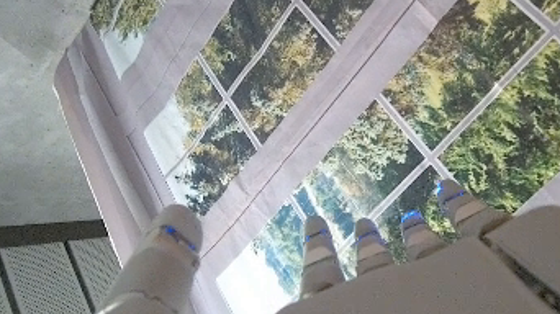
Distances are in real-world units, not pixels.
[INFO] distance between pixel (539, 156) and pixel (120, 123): 82.7 centimeters
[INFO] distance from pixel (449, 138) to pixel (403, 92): 9.0 centimeters
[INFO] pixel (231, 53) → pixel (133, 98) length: 28.6 centimeters
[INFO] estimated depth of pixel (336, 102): 56.1 centimeters
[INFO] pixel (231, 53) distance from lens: 71.4 centimeters
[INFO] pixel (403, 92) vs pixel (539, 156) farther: pixel (403, 92)
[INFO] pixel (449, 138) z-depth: 44.7 centimeters
